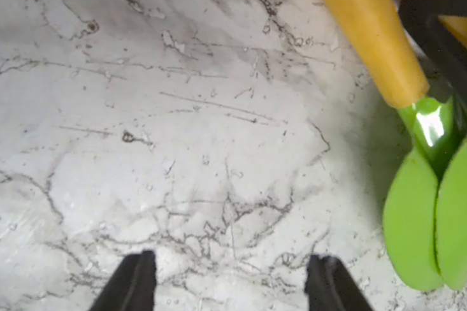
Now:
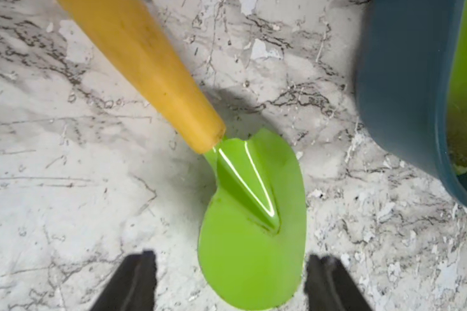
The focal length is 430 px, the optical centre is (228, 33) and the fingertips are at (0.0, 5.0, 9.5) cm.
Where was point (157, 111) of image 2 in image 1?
[350, 56]
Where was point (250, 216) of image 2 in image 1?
[437, 186]
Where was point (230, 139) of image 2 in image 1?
[430, 98]
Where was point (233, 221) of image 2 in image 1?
[421, 188]
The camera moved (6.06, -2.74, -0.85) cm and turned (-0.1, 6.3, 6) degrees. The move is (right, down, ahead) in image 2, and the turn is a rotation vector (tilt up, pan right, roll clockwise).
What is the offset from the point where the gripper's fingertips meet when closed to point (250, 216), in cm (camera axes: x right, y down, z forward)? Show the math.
In image 1: (437, 186)
Lens distortion: small
With the camera's turn undone = (437, 186) rotated by (0.1, -6.3, -6) degrees = (395, 159)
Parallax in x = 395 − 250 = 145 px
Pixels from centre = 395 − 228 = 167 px
Depth = (focal length × move right − pixels from centre × move ahead) / parallax = (430 × 6.06 − 167 × (-0.85)) / 145 = (2605.8 − (-141.95)) / 145 = 2747.75 / 145 = 18.9 cm
Right of the camera ≈ 0.9 cm
Down from the camera ≈ 7.6 cm
From the fingertips = (right, down, depth) − fingertips = (0.9, 7.6, 18.9) − (0.0, 5.0, 9.5) = (0.9, 2.6, 9.4) cm
Between the fingers? no
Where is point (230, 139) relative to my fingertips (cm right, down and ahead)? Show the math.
In image 1: (430, 98)
Lens distortion: small
With the camera's turn undone = (430, 98) rotated by (0.1, -6.3, -6) degrees = (380, 76)
Parallax in x = 380 − 230 = 150 px
Pixels from centre = 380 − 228 = 152 px
Depth = (focal length × move right − pixels from centre × move ahead) / parallax = (430 × 6.06 − 152 × (-0.85)) / 150 = (2605.8 − (-129.2)) / 150 = 2735 / 150 = 18.2 cm
Right of the camera ≈ 0.1 cm
Down from the camera ≈ 4.2 cm
From the fingertips = (right, down, depth) − fingertips = (0.1, 4.2, 18.2) − (0.0, 5.0, 9.5) = (0.1, -0.8, 8.7) cm
Between the fingers? no
